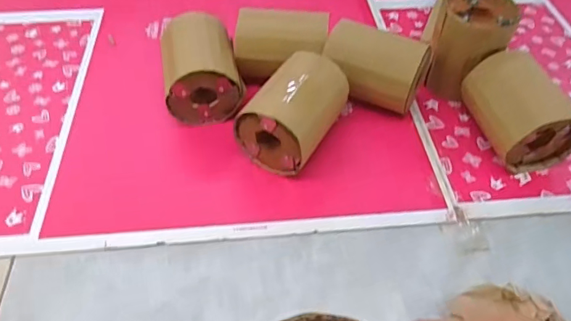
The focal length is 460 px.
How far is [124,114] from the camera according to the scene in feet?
1.838

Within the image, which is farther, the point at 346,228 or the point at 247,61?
the point at 247,61

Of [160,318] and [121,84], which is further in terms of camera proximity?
[121,84]

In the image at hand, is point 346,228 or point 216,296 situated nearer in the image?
point 216,296

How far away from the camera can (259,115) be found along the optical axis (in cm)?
45.1

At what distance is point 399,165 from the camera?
508 millimetres

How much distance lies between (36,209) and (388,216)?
361 millimetres

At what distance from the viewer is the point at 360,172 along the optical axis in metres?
0.504

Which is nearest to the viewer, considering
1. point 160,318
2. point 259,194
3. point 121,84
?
point 160,318

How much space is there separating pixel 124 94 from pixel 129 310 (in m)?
0.291

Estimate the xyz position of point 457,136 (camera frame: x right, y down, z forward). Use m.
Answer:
(0.205, -0.028, 0.544)

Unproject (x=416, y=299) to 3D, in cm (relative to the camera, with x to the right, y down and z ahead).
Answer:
(11.9, 12.5, 41.3)

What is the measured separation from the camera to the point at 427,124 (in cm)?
55.4

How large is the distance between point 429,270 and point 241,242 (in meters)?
0.182

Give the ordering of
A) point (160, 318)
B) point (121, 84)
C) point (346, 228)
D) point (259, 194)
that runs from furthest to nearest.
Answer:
point (121, 84) → point (259, 194) → point (346, 228) → point (160, 318)

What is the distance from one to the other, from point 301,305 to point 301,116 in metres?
0.178

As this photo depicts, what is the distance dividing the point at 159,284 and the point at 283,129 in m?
0.184

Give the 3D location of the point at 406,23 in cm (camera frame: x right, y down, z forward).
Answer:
(18.5, -20.9, 69.8)

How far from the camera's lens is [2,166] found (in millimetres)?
504

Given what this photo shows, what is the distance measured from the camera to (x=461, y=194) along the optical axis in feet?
1.596

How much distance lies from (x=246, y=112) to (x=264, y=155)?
56 mm

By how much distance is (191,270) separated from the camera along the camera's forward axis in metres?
0.424

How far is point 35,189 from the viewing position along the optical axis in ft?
1.591
